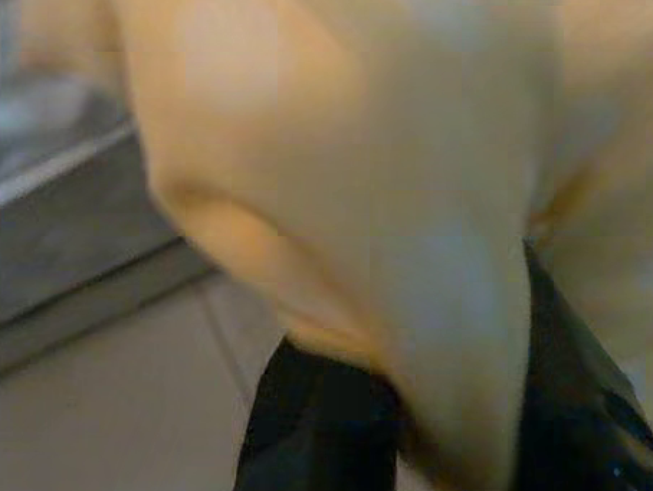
the surface at (573, 209) depth (from camera): 8.6cm
the surface at (308, 340) range from camera: 6.4cm
the surface at (629, 275) camera depth: 8.9cm
